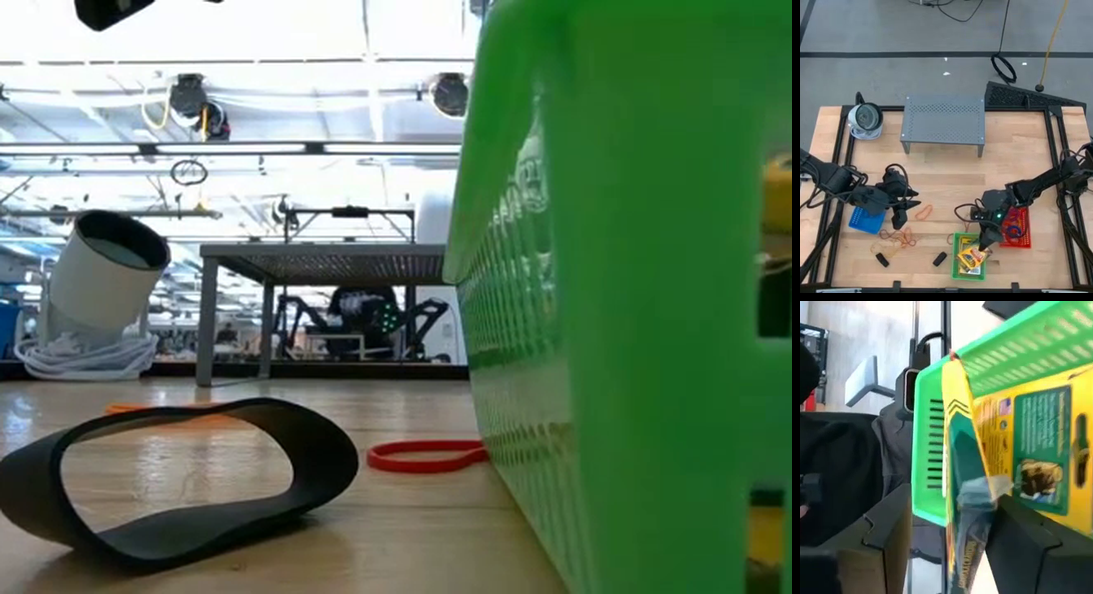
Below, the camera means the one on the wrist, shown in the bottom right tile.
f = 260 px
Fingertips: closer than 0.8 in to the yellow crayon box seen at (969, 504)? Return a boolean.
False
